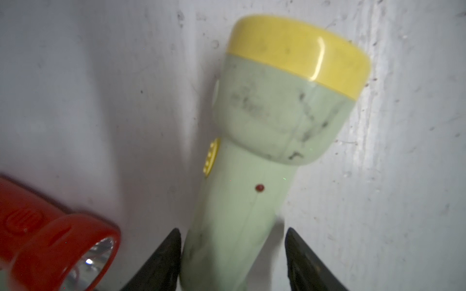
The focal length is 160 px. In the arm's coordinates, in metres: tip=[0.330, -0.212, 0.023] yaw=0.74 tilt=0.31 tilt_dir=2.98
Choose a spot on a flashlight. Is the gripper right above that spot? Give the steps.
Flashlight: at (59, 249)
Going straight down, the gripper lands at: (235, 221)
Offset right in the picture: about -0.092 m
Offset up in the picture: about -0.003 m
Picture right, in the arm's axes = (cos(yaw), sin(yaw)) = (cos(0.74), sin(0.74)) = (0.738, 0.674)
Picture up, in the arm's axes = (-sin(yaw), cos(yaw)) = (-0.674, 0.738)
Move = offset right * picture right + offset up * picture up = -0.092 * (0.738, 0.674) + (-0.003) * (-0.674, 0.738) = (-0.066, -0.064) m
Target = tip + move = (0.330, -0.212) + (-0.066, -0.064) = (0.264, -0.276) m
Distance to move = sqrt((-0.066)^2 + (-0.064)^2) = 0.092 m
Lined up (within 0.02 m)? 0.092 >= 0.02, so no
